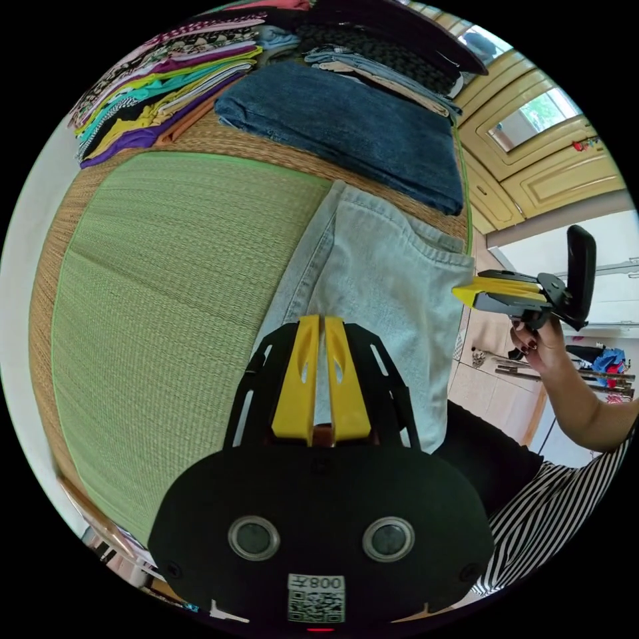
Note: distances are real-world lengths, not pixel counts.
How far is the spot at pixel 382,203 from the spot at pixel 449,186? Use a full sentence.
In the real scene, the spot at pixel 382,203 and the spot at pixel 449,186 are separated by 12.1 cm, point to point.
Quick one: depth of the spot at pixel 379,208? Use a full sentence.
The camera depth at the spot at pixel 379,208 is 19.3 cm.
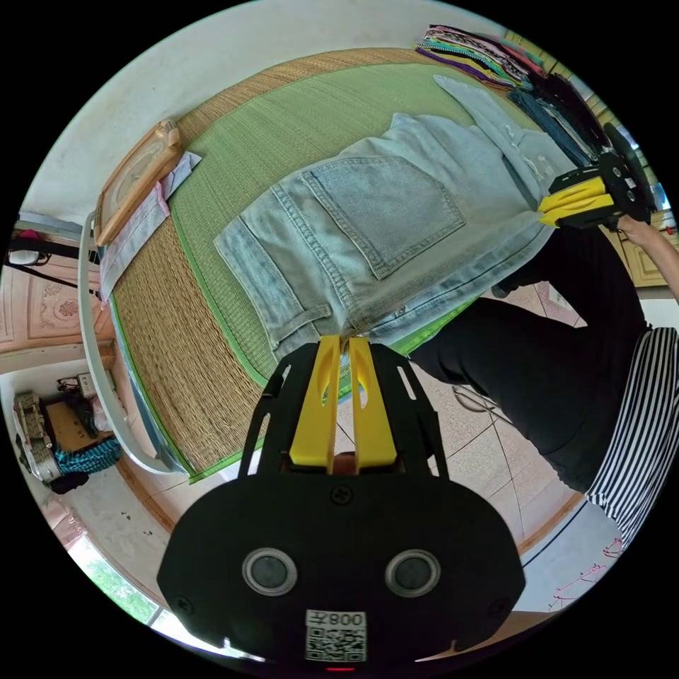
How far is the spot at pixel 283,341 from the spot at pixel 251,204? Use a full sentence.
In the real scene, the spot at pixel 283,341 and the spot at pixel 251,204 are separated by 23.9 cm, point to point.
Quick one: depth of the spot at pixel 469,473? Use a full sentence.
The camera depth at the spot at pixel 469,473 is 97.5 cm.
